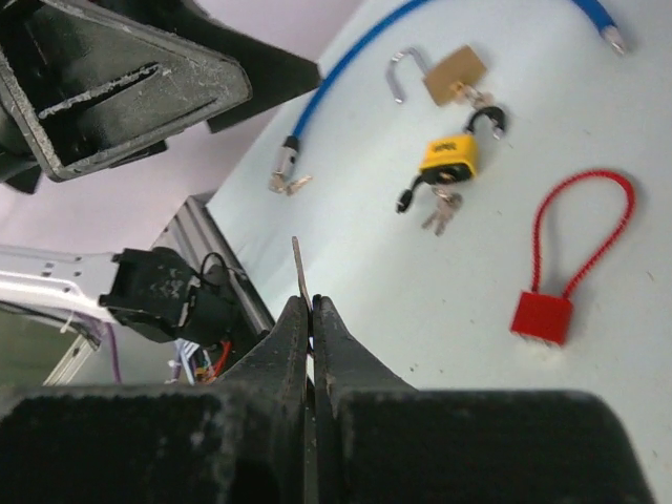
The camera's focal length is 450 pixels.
- depth of the open brass padlock at column 450, row 76
- approximately 47 cm
- From the camera's viewpoint, is the red lock at column 540, row 317 closer in than point column 457, row 130?
- yes
- Which has the larger distance to the camera, point column 242, row 51 or the yellow padlock at column 450, row 156?
- the yellow padlock at column 450, row 156
- How far away does point column 57, row 208 sit from the point where this was shot?
- approximately 67 cm
- I'd like the distance from the camera to point column 585, row 193.
- approximately 35 cm
- Determine whether point column 412, row 54 is positioned farther from the camera than point column 457, row 386.
- yes
- what is distance of point column 447, row 295 to the camera
- approximately 38 cm
- From the red lock at column 540, row 317, how far is the open brass padlock at column 450, row 76?
- approximately 27 cm
